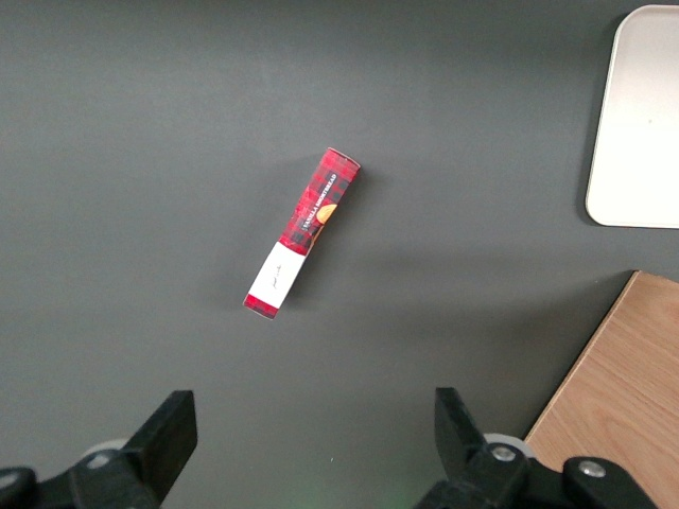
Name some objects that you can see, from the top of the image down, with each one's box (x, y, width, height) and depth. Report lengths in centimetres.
white plastic tray: [587, 5, 92, 223], 55.3 cm
red plaid box: [244, 148, 116, 171], 47.0 cm

